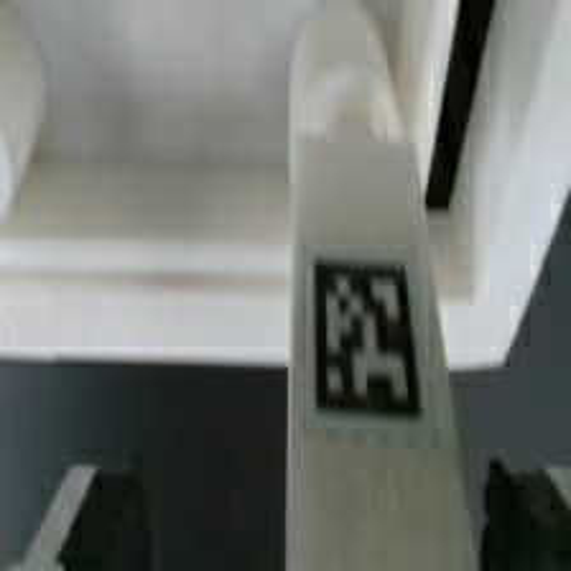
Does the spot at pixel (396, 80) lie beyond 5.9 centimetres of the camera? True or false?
true

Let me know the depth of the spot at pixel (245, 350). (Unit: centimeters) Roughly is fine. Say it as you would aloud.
fifteen centimetres

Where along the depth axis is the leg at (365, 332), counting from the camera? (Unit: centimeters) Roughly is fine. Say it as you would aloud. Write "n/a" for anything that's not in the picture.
eight centimetres

